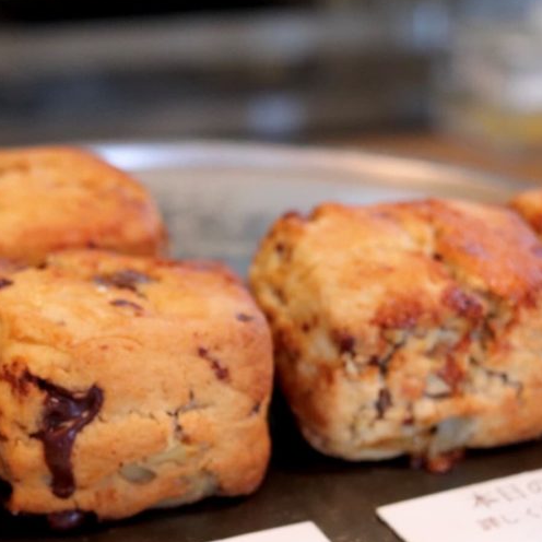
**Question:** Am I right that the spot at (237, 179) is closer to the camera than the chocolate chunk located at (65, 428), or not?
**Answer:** No

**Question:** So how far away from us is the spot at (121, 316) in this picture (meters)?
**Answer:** Approx. 0.376 m

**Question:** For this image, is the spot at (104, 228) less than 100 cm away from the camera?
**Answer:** Yes

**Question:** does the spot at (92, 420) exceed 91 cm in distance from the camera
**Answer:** No

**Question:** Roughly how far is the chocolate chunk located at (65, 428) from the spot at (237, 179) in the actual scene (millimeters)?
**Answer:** Approx. 189 mm

